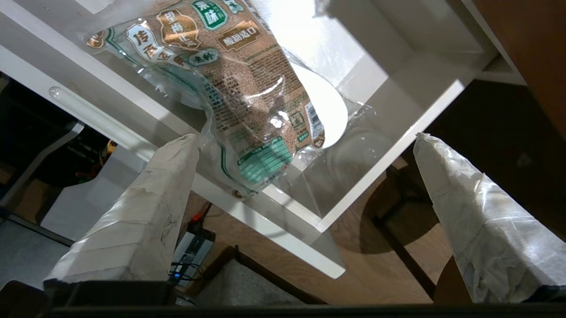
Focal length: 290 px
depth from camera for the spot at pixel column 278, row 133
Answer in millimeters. 364 mm
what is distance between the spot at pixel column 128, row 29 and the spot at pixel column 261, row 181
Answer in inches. 8.1 in
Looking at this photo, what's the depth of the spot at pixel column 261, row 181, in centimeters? 32.3 cm
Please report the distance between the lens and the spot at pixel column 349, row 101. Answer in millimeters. 472 mm
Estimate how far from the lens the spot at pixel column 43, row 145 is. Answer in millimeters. 616 mm
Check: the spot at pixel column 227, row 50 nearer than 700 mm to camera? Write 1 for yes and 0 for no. 1
